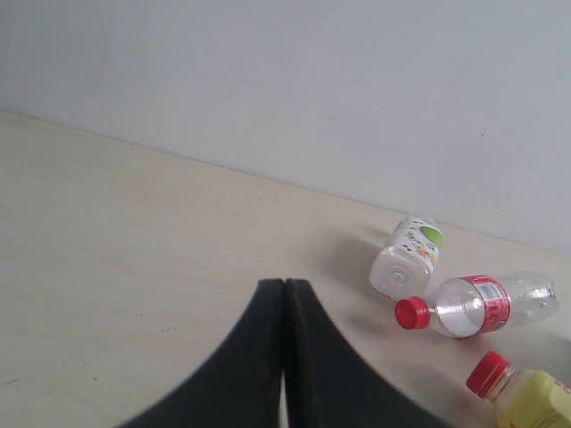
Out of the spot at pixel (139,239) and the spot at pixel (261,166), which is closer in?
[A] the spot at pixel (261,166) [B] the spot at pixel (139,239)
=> B
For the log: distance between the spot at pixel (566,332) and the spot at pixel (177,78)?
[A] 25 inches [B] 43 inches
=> A
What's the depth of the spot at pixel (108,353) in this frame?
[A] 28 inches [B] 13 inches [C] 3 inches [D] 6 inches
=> B
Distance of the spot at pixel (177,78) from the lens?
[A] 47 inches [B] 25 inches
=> B
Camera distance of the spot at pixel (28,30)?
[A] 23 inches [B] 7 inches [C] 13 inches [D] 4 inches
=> A
